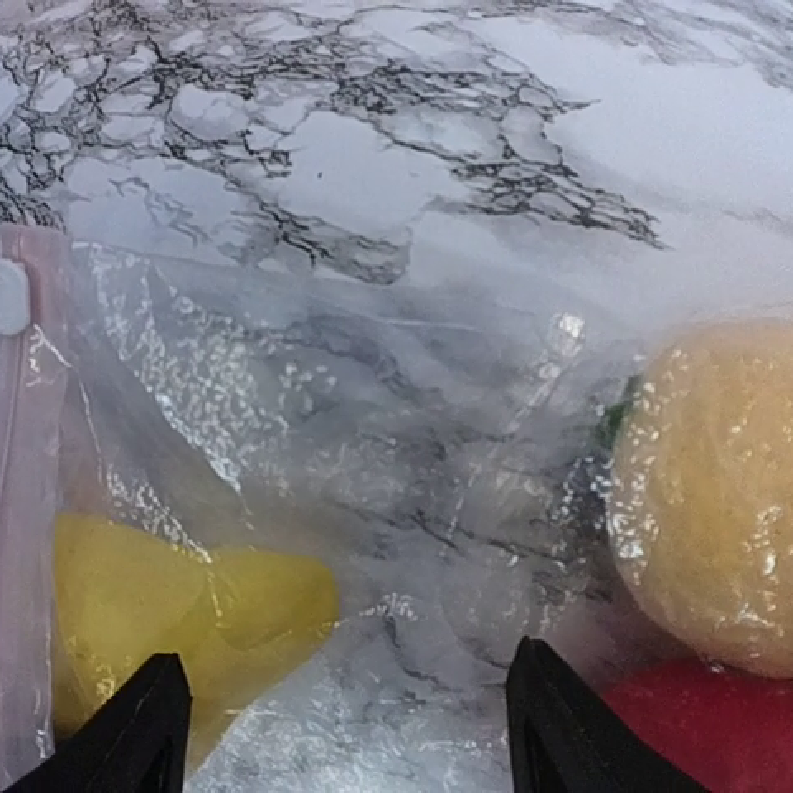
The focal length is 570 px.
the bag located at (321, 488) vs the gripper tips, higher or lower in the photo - higher
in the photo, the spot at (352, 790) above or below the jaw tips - below
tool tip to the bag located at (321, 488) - 2.6 inches
